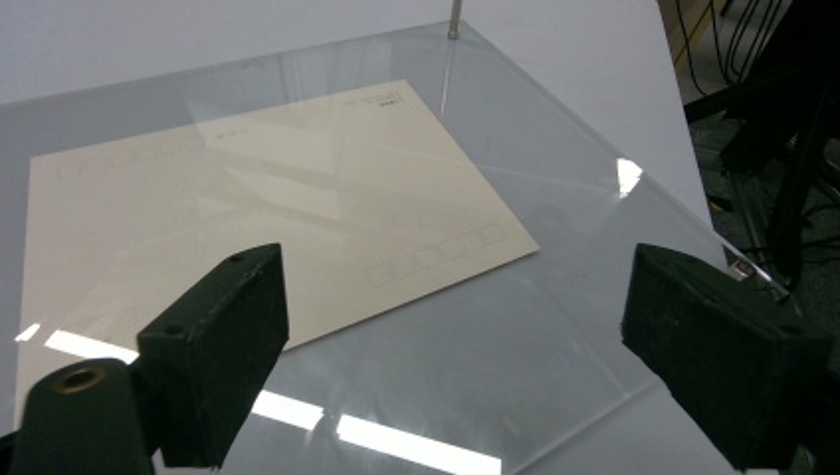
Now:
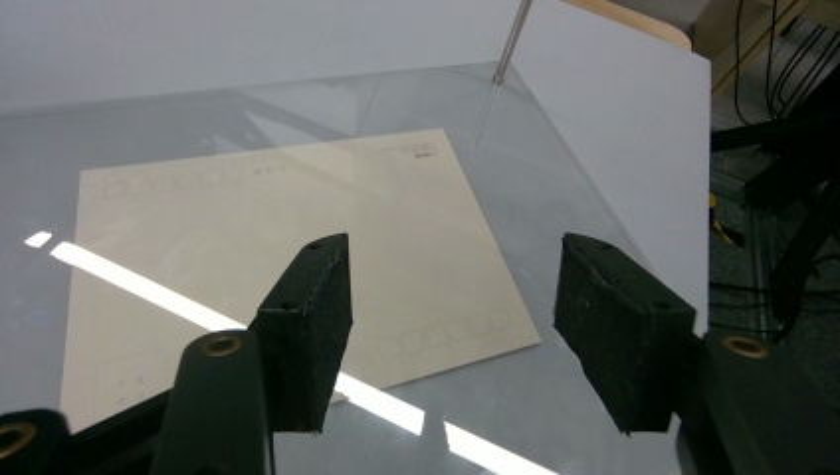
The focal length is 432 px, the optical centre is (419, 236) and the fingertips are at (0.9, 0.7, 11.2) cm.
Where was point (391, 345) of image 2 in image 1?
[380, 272]
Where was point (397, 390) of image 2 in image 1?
[392, 315]
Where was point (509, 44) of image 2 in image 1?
[456, 2]
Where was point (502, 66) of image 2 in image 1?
[454, 21]
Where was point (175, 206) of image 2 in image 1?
[134, 178]
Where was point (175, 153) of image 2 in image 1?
[132, 131]
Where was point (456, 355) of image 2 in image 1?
[452, 272]
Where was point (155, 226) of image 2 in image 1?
[113, 198]
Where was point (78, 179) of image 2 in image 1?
[29, 165]
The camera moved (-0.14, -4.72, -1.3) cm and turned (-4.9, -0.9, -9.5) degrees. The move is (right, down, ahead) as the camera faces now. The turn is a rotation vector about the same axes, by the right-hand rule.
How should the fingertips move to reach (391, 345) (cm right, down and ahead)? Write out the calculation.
In image 1: (380, 272)
Lens distortion: small
Without the rotation = (380, 272) rotated by (4.9, 0.9, 9.5) degrees = (385, 229)
Disparity in y = 229 - 345 = -116 px
Pixels from centre = 229 - 236 = -7 px
Depth = (focal length * move down - pixels from centre * move ahead) / disparity = (432 * (-4.72) - (-7) * (-1.3)) / (-116) = (-2039.04 - 9.1) / (-116) = -2048.14 / (-116) = 17.7 cm
Right of the camera = (x - centre x) * depth / focal length = (391 - 419) * 17.7 / 432 = -1.1 cm
Down from the camera = (y - centre y) * depth / focal length = (345 - 236) * 17.7 / 432 = 4.5 cm
From the fingertips = (right, down, depth) - fingertips = (-1.1, 4.5, 17.7) - (0.9, 0.7, 11.2) = (-2.0, 3.8, 6.5) cm
Would closing now pinch that exact spot? no
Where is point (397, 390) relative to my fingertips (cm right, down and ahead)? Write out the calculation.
In image 1: (392, 315)
Lens distortion: small
Without the rotation = (392, 315) rotated by (4.9, 0.9, 9.5) degrees = (390, 273)
Disparity in y = 273 - 390 = -117 px
Pixels from centre = 273 - 236 = 37 px
Depth = (focal length * move down - pixels from centre * move ahead) / disparity = (432 * (-4.72) - 37 * (-1.3)) / (-117) = (-2039.04 - (-48.1)) / (-117) = -1990.94 / (-117) = 17.0 cm
Right of the camera = (x - centre x) * depth / focal length = (397 - 419) * 17.0 / 432 = -0.9 cm
Down from the camera = (y - centre y) * depth / focal length = (390 - 236) * 17.0 / 432 = 6.1 cm
From the fingertips = (right, down, depth) - fingertips = (-0.9, 6.1, 17.0) - (0.9, 0.7, 11.2) = (-1.8, 5.4, 5.8) cm
Would closing now pinch that exact spot? no
